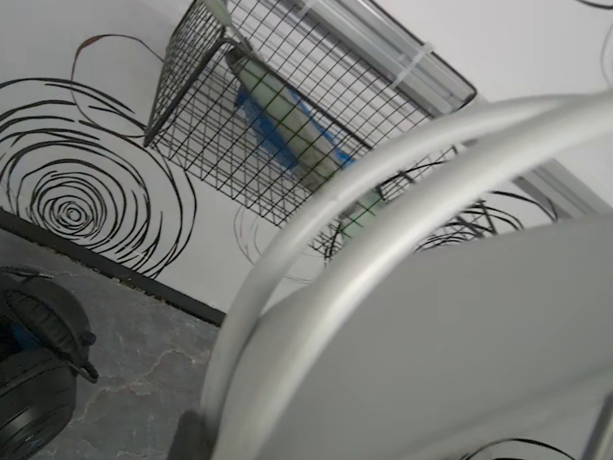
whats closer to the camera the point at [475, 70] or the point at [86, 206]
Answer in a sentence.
I'd say the point at [475, 70].

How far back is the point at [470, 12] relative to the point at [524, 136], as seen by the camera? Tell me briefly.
by 35.8 cm

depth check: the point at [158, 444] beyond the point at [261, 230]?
Nope.

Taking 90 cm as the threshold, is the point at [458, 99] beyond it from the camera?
Nope.

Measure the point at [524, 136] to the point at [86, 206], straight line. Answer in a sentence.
I get 56.7 cm.

